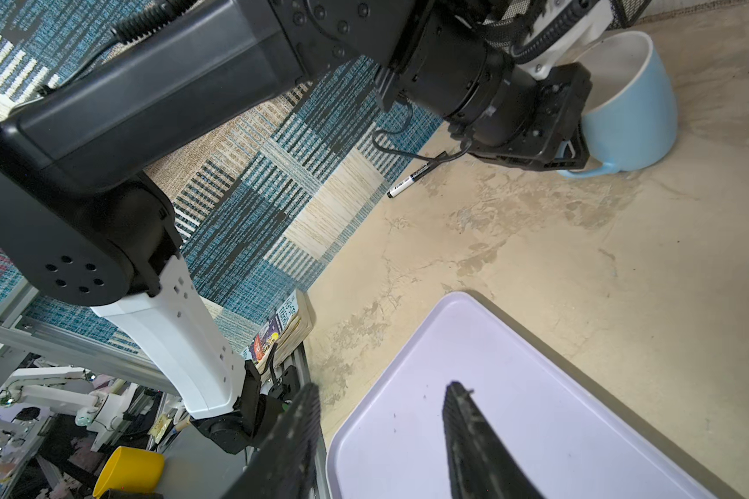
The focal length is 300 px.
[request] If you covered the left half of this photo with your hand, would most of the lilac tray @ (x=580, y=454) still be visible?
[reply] yes
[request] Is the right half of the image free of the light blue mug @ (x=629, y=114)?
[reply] no
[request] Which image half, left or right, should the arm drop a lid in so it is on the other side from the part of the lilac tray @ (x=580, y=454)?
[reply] left
